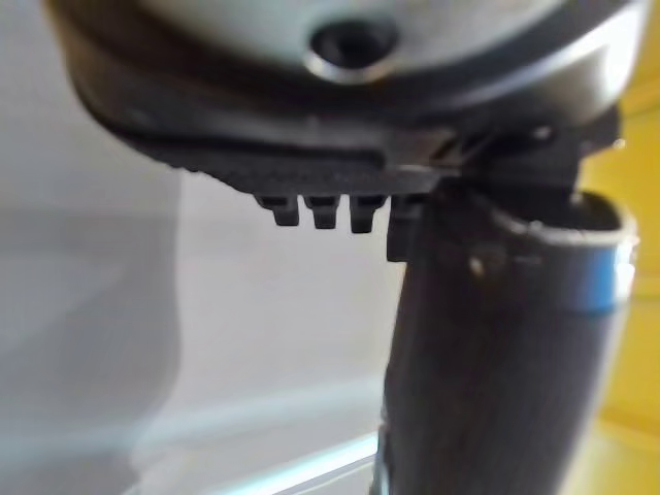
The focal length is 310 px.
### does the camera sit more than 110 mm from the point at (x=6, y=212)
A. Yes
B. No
A

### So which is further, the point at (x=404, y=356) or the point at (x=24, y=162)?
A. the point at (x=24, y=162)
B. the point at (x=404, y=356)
A

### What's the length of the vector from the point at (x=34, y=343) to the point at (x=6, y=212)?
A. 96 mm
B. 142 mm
A

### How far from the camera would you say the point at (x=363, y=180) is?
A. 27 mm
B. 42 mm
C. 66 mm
C

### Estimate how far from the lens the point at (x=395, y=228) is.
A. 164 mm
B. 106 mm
B

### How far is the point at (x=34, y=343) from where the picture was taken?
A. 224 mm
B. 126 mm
A

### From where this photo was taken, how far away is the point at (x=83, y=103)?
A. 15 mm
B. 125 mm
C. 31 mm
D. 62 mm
D

